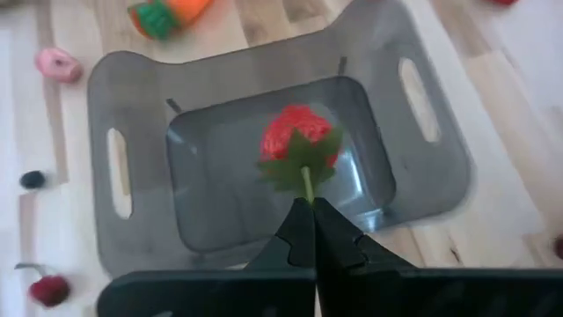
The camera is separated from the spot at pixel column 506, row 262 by 21 centimetres.
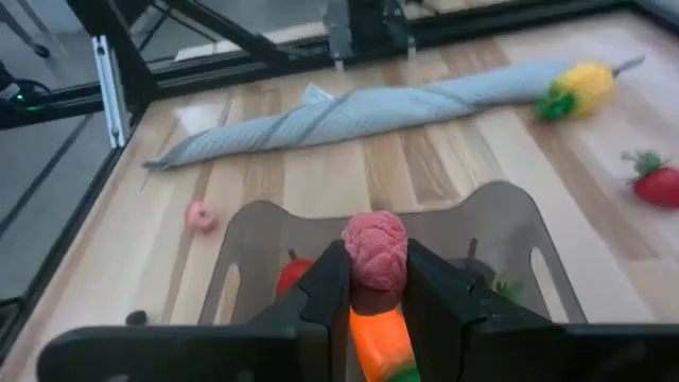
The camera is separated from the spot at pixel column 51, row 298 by 32 centimetres.
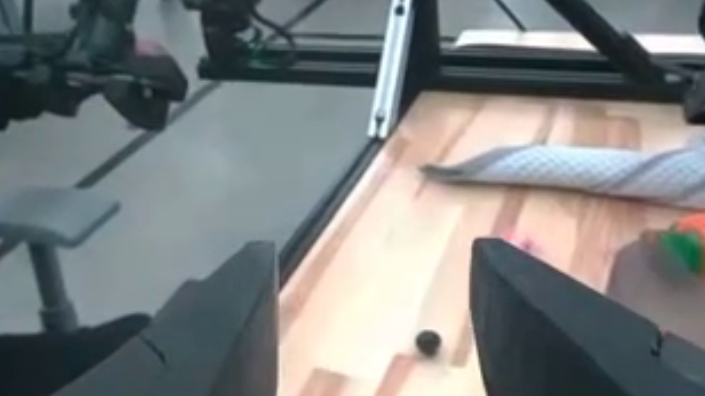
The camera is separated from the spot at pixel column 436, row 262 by 54 centimetres.
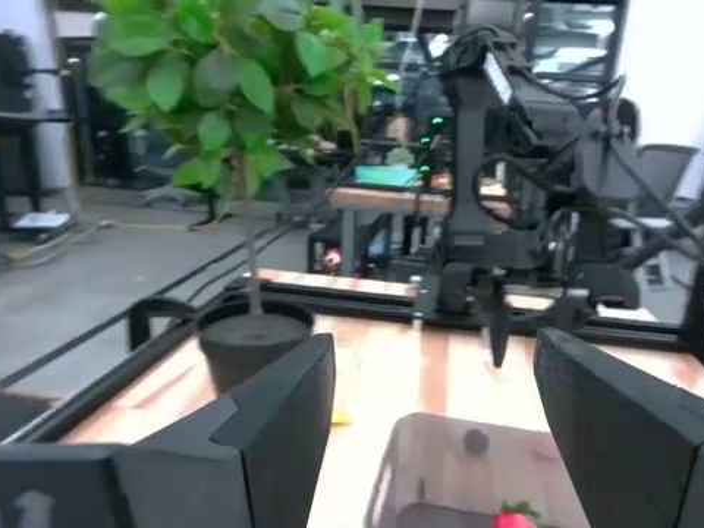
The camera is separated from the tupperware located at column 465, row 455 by 38 centimetres.
